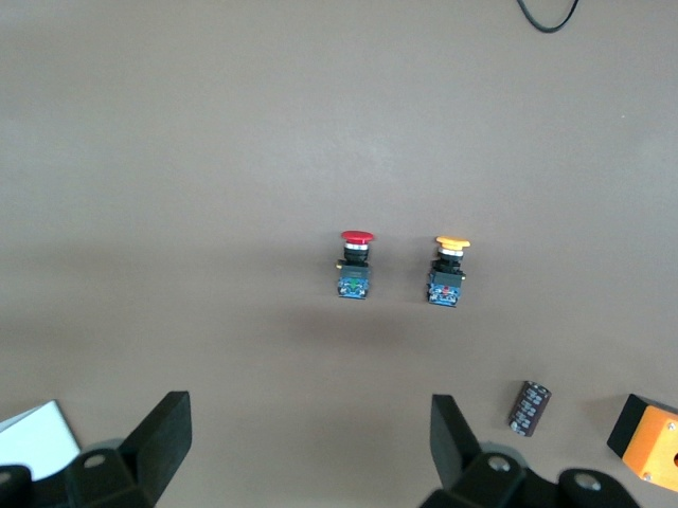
**Report the longest visible dimension of the dark cylinder. Give it in centimetres.**
6.5 cm

**distance from camera to the orange block? Give it in centimetres.**
46.5 cm

